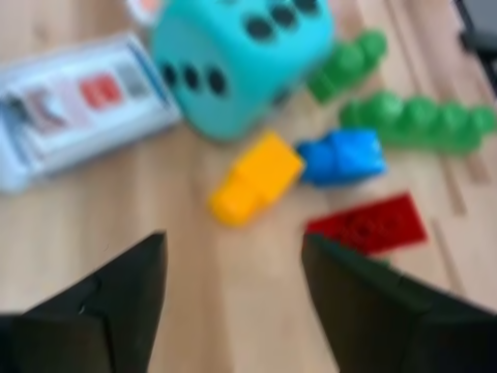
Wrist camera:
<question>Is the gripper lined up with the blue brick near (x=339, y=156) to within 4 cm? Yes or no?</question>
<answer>No</answer>
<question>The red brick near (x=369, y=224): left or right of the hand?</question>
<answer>right</answer>
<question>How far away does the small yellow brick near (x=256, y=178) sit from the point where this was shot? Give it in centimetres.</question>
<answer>19.4</answer>
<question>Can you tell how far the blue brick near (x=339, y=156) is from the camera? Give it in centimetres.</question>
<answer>21.7</answer>
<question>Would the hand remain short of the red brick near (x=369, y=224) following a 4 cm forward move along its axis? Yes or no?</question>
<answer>Yes</answer>
